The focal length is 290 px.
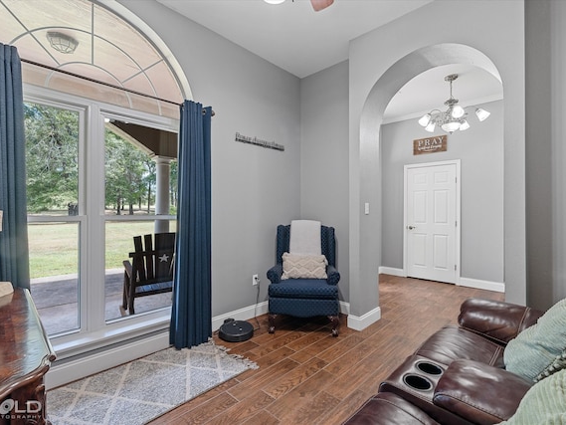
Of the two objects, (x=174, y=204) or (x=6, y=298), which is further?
(x=174, y=204)

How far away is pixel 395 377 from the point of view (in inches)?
50.5

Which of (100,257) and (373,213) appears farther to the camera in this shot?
(373,213)

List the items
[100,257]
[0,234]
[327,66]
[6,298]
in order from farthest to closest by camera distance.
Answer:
1. [327,66]
2. [100,257]
3. [0,234]
4. [6,298]

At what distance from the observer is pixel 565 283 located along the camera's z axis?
1889 millimetres

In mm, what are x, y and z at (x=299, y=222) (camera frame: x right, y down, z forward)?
(211, 121, 3515)

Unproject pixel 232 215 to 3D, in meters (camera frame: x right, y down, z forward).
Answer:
(-0.53, 0.03, 3.11)

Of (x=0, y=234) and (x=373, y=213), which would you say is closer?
(x=0, y=234)

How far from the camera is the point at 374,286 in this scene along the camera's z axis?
10.7 feet

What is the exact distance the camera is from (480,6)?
7.05 ft

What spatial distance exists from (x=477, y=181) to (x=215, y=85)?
4.20 metres

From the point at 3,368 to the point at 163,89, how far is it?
249 centimetres

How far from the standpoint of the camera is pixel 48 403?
1.88m

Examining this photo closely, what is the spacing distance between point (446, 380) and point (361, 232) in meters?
2.03

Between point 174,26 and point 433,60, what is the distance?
7.78 feet

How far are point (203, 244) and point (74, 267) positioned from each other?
0.97 metres

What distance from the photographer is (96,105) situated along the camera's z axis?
2314mm

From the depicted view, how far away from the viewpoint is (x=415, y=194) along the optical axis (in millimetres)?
5290

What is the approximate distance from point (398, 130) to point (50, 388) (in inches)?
229

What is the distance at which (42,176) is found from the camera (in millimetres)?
2144

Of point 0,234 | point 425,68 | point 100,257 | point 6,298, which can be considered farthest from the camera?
point 425,68

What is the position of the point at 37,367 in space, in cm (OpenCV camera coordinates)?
(-66, 42, 80)

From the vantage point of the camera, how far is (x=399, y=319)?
3275mm
